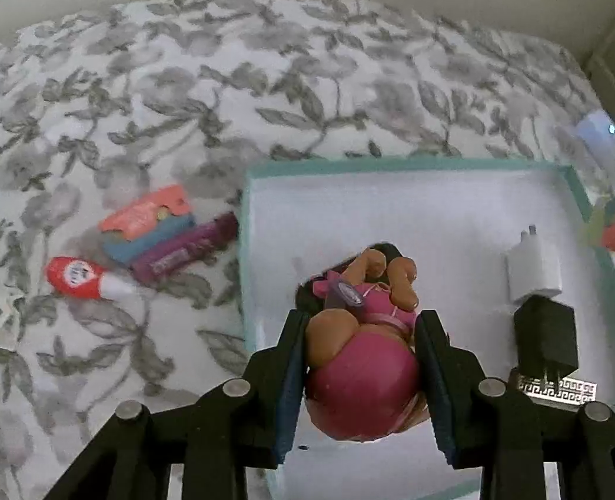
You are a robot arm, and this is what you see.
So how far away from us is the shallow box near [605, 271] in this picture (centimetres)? 24 cm.
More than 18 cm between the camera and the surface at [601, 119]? Yes.
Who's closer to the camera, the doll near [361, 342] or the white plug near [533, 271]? The doll.
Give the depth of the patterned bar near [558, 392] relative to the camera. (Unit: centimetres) 20 cm.
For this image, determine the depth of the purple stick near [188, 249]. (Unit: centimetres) 24 cm.
